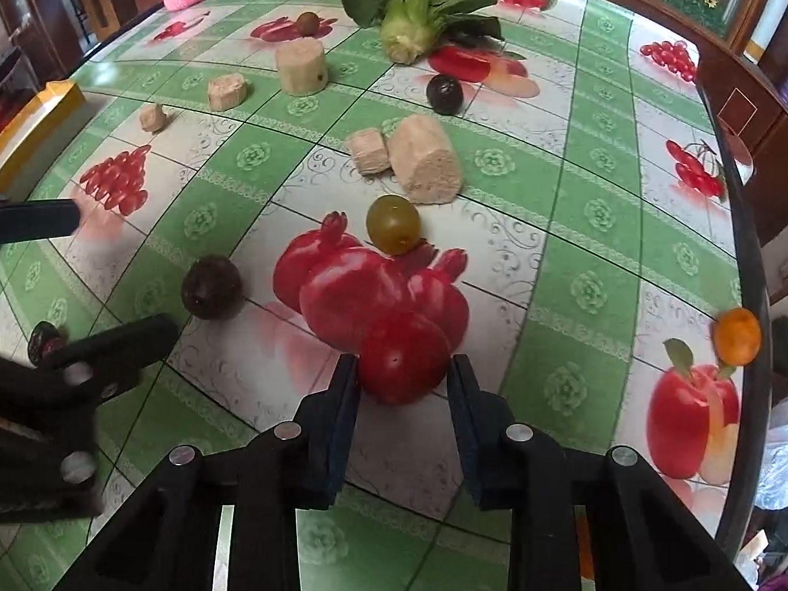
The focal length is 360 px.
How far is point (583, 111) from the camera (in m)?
0.22
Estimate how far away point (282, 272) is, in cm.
15.3
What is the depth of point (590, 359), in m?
0.14
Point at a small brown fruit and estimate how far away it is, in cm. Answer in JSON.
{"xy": [307, 22], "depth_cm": 24.6}
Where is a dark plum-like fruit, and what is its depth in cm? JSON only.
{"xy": [443, 94], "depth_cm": 19.3}
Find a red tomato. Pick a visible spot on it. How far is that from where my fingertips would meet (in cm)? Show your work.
Where the fingertips would meet: at (404, 370), depth ≈ 12.9 cm
Red tomato: at (401, 363), depth ≈ 10.3 cm
Forward = object depth - fingertip depth = 10.3 - 12.9 = -2.6 cm
Right of the fingertips ≈ -0.1 cm
Down from the fingertips ≈ -1.0 cm
Straight-line distance = sqrt(forward^2 + right^2 + down^2) = sqrt((-2.6)^2 + (-0.1)^2 + (-1.0)^2) = 2.8 cm
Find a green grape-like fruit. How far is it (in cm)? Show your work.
Position in the image: (393, 224)
Edge pixels: (386, 195), (401, 255)
Span in the image = sqrt((401 - 386)^2 + (255 - 195)^2) = 62 px
Physical span ≈ 2.6 cm
Distance from the camera = focal length * physical span / span in the image = 360 * 2.6 / 62 = 15.1 cm
